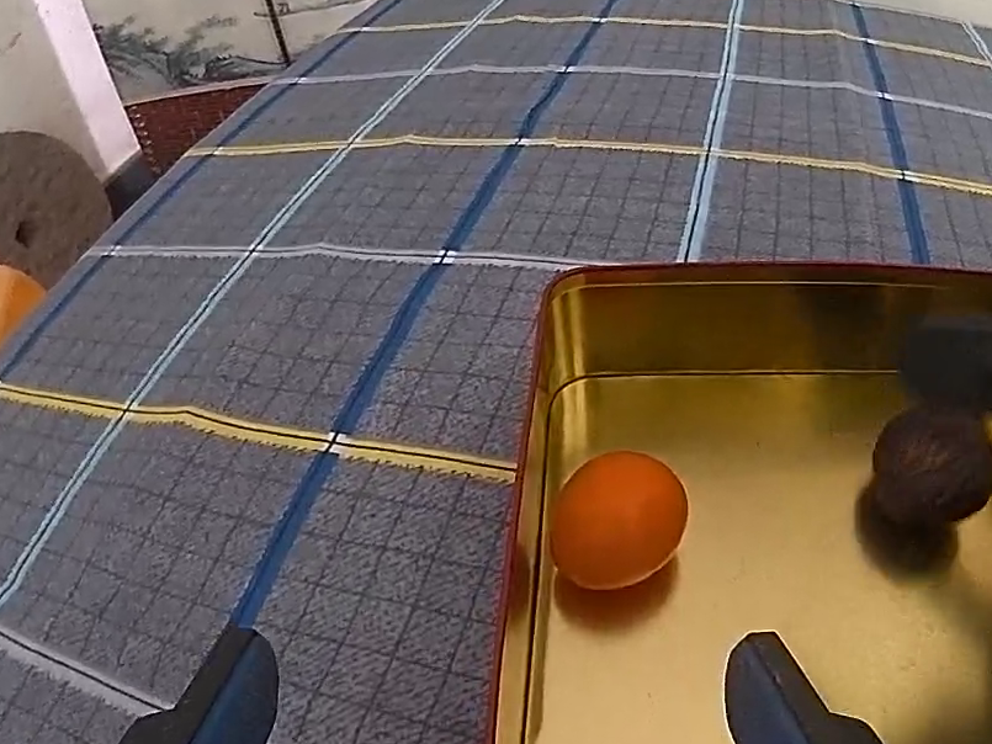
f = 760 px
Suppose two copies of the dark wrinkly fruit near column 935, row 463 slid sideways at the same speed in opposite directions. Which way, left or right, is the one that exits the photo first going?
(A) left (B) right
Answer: (B)
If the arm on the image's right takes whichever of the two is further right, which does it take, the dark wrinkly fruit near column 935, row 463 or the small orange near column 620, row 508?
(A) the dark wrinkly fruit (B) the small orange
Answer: (A)
